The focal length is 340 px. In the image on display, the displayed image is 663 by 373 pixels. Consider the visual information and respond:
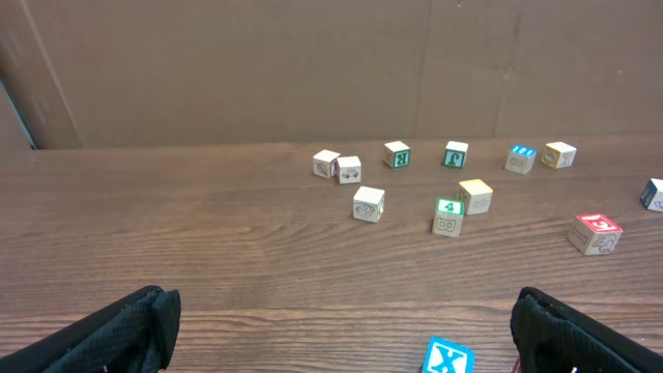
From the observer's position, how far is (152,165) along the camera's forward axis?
54.8cm

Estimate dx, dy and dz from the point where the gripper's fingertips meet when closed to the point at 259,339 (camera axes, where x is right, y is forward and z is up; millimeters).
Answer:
(-58, 176, -89)

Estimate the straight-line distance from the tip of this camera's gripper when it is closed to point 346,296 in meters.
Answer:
0.22

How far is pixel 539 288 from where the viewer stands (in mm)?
311

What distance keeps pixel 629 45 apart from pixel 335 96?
0.49m

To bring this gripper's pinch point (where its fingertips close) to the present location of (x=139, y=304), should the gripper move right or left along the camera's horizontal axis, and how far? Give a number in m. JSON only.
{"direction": "left", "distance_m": 0.046}

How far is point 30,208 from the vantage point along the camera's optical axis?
443 millimetres

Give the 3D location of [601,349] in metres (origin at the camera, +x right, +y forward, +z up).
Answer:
(0.051, 0.063, -0.031)

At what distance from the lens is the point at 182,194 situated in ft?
1.53

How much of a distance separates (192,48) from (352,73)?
0.27m

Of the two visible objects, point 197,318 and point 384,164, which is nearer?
point 197,318

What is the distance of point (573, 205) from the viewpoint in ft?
1.39

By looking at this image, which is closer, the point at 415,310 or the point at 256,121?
the point at 415,310

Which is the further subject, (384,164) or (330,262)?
(384,164)

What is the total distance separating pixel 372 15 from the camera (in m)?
0.53

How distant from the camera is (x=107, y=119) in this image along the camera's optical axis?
2.057 ft

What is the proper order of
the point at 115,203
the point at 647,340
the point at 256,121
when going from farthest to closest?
1. the point at 256,121
2. the point at 115,203
3. the point at 647,340

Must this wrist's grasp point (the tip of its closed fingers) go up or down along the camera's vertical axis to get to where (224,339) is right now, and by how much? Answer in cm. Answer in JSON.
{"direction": "down", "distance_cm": 8.9}

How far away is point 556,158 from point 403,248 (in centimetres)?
31.3

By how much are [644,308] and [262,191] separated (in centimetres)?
42.3

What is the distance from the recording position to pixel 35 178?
0.52 m

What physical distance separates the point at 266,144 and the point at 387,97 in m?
0.23

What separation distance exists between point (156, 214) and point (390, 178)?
0.32 m

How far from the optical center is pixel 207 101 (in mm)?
603

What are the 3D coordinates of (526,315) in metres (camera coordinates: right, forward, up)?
(0.050, 0.086, -0.033)

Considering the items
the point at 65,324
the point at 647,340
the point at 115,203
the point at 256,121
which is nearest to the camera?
the point at 647,340

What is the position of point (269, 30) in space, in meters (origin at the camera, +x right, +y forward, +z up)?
(-0.102, 0.540, 0.253)
